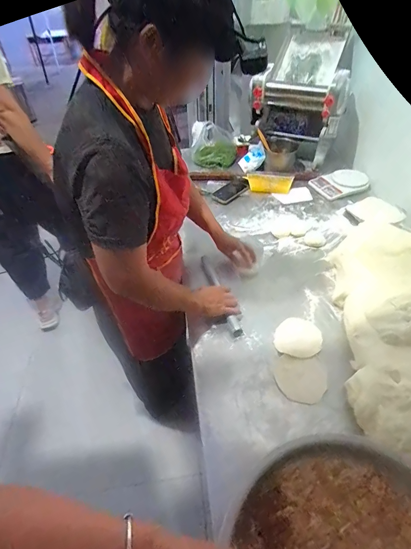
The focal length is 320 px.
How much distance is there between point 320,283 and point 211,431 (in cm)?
53.4

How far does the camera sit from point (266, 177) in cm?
132.8

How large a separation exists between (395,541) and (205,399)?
38.4 centimetres

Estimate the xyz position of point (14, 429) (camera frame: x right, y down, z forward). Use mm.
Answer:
(-1009, 819, 1700)

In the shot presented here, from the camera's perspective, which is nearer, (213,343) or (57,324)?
(213,343)

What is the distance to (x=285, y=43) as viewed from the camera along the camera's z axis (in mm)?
1261

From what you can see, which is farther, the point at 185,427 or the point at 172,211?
the point at 185,427

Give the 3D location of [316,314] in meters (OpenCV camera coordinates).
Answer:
(0.301, 0.107, 0.872)

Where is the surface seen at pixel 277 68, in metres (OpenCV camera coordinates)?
(0.281, -0.803, 1.257)

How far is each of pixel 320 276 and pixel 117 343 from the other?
70.7 centimetres

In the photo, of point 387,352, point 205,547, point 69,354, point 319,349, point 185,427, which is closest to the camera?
point 205,547

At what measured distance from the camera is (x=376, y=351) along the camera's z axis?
70.0 centimetres

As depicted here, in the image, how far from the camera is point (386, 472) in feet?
1.75

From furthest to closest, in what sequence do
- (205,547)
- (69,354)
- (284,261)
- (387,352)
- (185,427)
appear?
(69,354), (185,427), (284,261), (387,352), (205,547)

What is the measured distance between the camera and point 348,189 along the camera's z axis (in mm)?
1240

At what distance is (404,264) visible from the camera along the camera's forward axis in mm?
849

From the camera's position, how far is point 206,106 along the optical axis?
1.56 meters

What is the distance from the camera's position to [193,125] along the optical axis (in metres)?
1.68

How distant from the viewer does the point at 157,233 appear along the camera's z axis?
28.62 inches

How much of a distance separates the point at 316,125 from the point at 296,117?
9.5 centimetres

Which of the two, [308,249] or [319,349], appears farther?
[308,249]

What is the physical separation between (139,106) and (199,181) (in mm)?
704

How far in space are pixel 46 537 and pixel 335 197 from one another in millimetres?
1243
